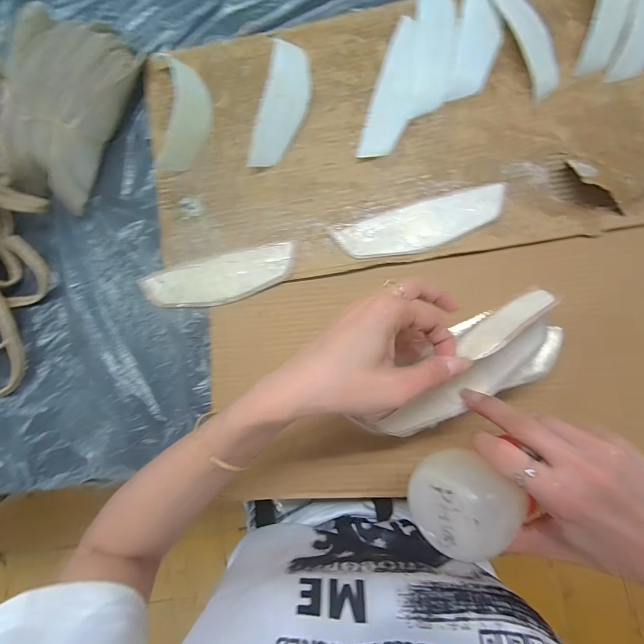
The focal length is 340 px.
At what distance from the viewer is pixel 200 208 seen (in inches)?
14.60

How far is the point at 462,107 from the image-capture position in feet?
1.145

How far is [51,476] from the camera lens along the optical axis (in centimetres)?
36.7

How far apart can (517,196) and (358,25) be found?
0.835ft

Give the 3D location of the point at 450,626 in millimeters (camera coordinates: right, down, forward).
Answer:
(75, 178, 197)

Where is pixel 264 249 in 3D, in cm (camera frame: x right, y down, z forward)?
(-6.1, -7.7, 35.7)

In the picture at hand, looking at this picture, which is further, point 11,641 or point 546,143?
point 546,143

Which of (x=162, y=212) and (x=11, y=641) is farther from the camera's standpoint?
(x=162, y=212)

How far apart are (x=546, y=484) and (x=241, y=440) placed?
0.614 feet

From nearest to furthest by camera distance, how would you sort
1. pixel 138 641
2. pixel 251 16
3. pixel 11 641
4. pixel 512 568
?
pixel 11 641, pixel 138 641, pixel 251 16, pixel 512 568

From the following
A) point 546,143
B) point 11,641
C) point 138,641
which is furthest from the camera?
point 546,143

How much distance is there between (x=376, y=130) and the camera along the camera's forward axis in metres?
0.348

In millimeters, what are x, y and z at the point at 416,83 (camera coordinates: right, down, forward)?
(97, -245, 344)

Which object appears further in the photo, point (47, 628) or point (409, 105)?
point (409, 105)

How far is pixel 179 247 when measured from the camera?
1.204ft

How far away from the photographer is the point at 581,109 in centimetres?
33.8

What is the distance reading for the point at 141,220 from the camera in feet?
1.252

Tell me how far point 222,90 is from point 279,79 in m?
0.084

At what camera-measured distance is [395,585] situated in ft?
0.722

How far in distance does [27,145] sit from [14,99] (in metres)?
0.044

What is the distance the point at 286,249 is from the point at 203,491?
0.769ft

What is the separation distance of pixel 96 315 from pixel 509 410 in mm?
409

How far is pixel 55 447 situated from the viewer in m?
0.366
